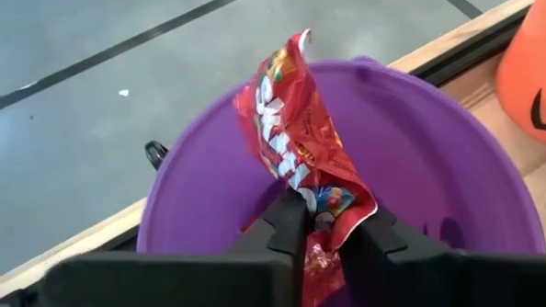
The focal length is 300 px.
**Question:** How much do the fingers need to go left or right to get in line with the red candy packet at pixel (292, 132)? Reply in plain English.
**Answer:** The left/right gap between the gripper fingers and the red candy packet at pixel (292, 132) measures 11 mm left.

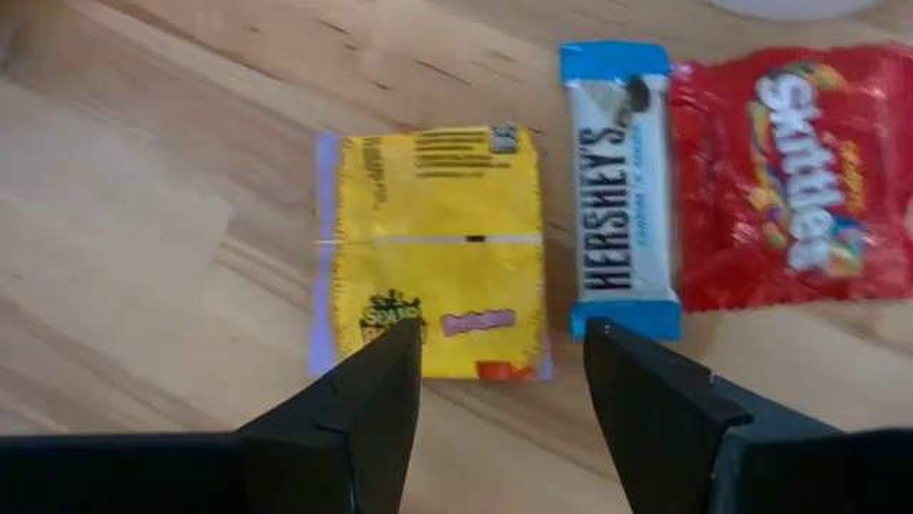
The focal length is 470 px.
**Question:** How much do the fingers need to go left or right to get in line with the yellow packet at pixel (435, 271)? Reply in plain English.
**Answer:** The left/right gap between the gripper fingers and the yellow packet at pixel (435, 271) measures 21 mm left.

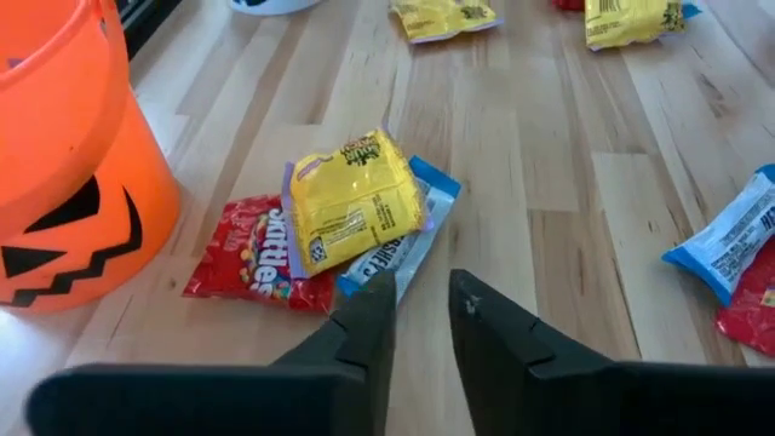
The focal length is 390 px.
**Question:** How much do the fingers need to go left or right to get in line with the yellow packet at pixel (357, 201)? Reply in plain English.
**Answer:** The left/right gap between the gripper fingers and the yellow packet at pixel (357, 201) measures 27 mm left.

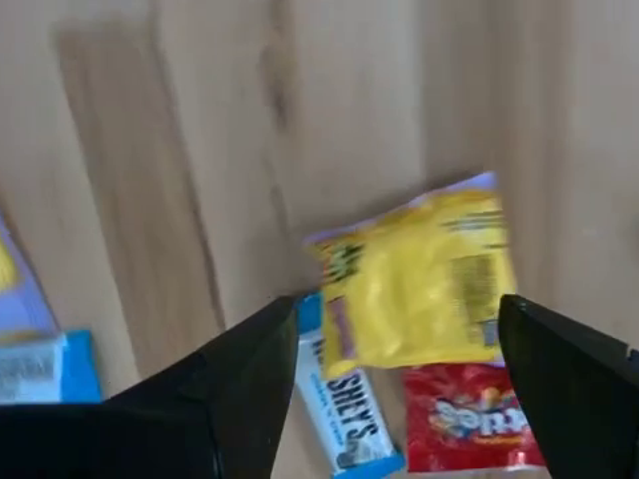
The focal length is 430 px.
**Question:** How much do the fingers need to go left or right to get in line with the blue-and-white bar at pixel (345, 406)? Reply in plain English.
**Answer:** The left/right gap between the gripper fingers and the blue-and-white bar at pixel (345, 406) measures 19 mm left.

